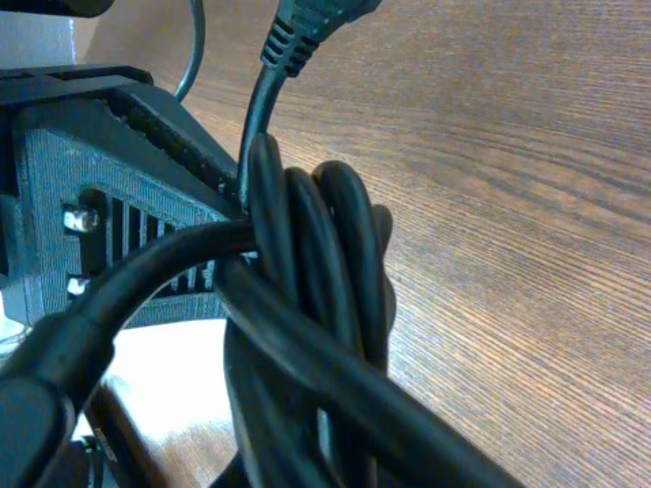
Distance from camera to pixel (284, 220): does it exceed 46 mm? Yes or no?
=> yes
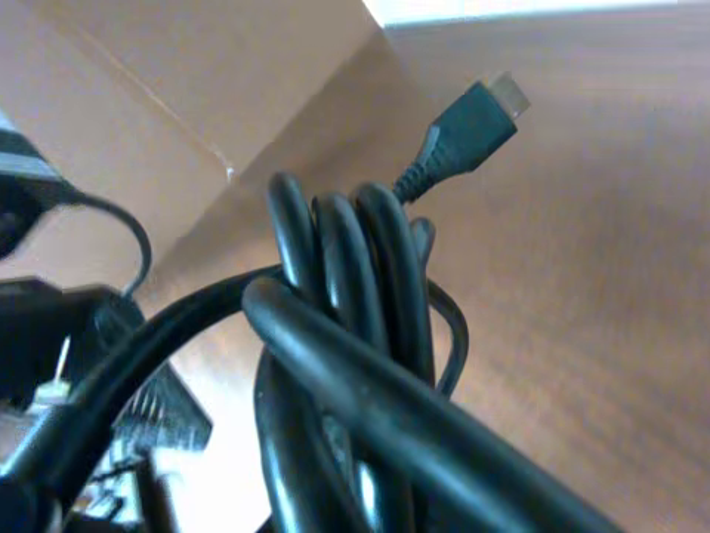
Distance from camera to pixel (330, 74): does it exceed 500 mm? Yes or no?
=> yes
